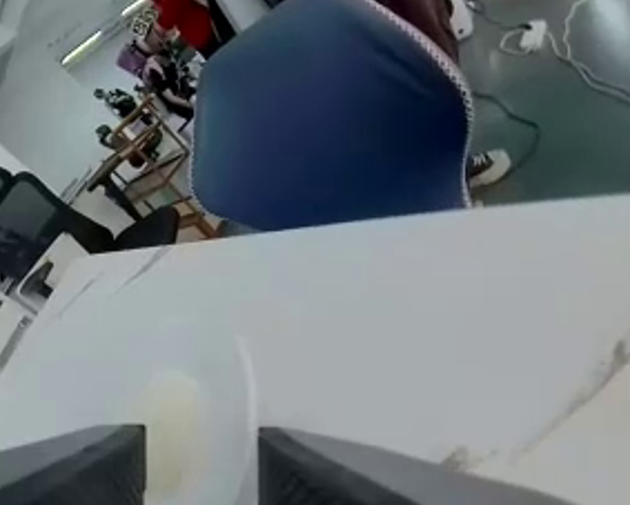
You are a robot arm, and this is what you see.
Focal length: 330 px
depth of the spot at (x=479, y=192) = 1.24m
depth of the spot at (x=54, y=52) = 3.28m
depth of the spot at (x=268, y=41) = 0.42m
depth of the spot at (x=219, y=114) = 0.46m
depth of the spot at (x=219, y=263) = 0.21m
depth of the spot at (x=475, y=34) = 1.70m
